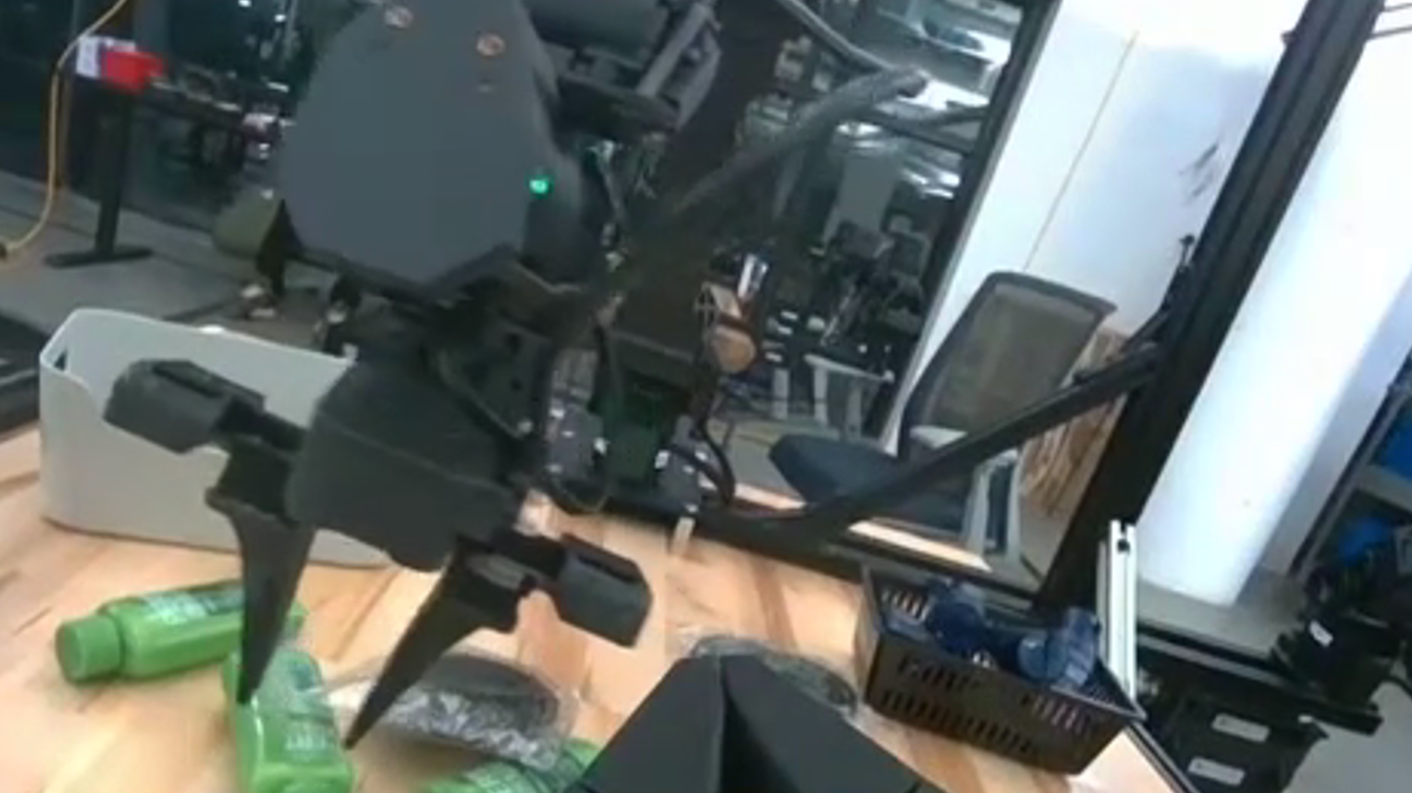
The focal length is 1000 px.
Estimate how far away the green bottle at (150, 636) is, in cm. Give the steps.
Actual span: about 3.4 cm
Edge pixels: (144, 594), (157, 675)
Span in pixels = sqrt((157 - 144)^2 + (675 - 594)^2) = 82 px
Depth = focal length * actual span / span in pixels = 1000 * 3.4 / 82 = 41.5 cm
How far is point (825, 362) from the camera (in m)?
3.101
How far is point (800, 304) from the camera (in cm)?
304.9
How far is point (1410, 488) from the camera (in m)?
3.613
